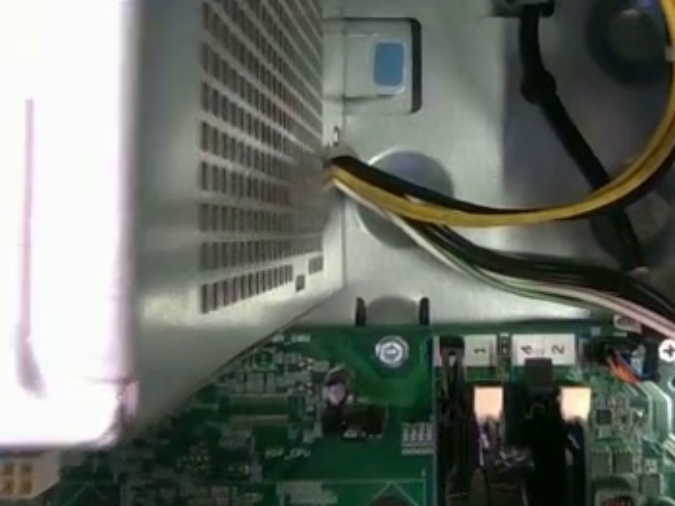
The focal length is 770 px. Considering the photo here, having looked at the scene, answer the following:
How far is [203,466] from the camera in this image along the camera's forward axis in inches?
8.18

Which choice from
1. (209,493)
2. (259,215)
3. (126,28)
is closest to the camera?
(126,28)

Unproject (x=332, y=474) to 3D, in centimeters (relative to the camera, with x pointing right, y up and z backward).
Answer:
(-0.1, -5.7, -20.4)

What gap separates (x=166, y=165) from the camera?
0.069 meters

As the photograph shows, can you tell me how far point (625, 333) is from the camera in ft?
0.637

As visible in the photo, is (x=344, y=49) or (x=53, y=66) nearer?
(x=53, y=66)

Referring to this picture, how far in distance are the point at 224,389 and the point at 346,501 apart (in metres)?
0.043

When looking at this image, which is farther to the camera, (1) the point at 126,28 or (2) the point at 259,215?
(2) the point at 259,215

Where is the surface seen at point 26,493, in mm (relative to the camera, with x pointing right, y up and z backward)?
(-75, -58, -201)

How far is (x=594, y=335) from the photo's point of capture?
0.195 metres

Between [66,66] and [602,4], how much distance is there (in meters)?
0.179

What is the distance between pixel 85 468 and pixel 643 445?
145 mm

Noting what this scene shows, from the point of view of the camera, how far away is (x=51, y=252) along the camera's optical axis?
6.1 centimetres

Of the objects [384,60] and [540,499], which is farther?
[384,60]

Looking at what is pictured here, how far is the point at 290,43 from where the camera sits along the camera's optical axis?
131mm

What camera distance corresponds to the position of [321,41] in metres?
0.168

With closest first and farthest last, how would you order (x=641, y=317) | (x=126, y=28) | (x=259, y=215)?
(x=126, y=28)
(x=259, y=215)
(x=641, y=317)

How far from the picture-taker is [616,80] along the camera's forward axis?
203mm

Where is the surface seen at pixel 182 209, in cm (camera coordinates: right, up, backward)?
(-1.4, 0.4, -7.4)

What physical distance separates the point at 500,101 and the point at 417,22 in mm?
32

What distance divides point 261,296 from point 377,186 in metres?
0.078

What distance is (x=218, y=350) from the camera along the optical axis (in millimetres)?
88

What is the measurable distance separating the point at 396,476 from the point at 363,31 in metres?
0.120
